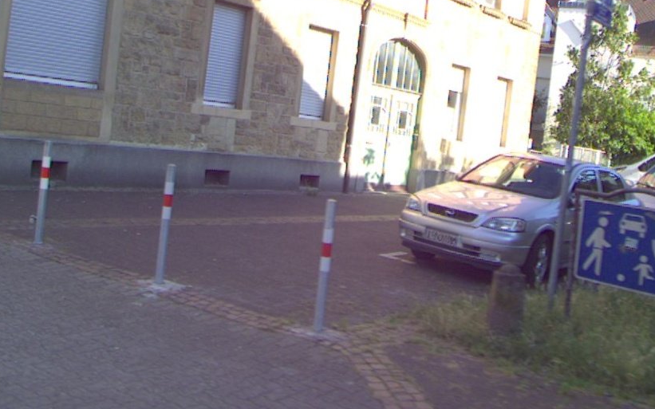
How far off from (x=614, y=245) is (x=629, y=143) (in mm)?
22516

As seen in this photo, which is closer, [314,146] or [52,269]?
[52,269]

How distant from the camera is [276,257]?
9140 mm

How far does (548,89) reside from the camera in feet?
125

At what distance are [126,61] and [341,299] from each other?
679 centimetres

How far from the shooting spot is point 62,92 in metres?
11.8

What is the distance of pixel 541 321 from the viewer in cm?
659

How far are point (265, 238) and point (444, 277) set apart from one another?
2.43 m

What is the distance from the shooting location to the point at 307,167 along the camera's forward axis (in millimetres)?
15882

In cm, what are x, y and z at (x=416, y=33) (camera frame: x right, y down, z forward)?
(207, -382, 1797)

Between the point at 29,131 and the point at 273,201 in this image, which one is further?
the point at 273,201

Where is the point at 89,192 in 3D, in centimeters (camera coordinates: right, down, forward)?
(-367, -19, 1232)

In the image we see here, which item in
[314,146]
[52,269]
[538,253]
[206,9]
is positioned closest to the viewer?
[52,269]

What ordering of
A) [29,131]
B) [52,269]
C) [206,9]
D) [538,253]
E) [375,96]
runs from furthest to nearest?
[375,96], [206,9], [29,131], [538,253], [52,269]

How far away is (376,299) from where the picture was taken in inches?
301

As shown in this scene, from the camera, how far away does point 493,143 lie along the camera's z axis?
21583 millimetres

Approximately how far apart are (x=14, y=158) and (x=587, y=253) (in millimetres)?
8337

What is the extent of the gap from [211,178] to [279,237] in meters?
4.46

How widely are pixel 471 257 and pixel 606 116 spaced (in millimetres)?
19575

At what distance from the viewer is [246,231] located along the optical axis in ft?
34.5

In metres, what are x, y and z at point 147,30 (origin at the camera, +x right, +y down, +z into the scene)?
(-2.91, -2.71, 12.70)

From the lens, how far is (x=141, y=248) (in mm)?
8597

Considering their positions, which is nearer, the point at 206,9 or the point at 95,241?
the point at 95,241
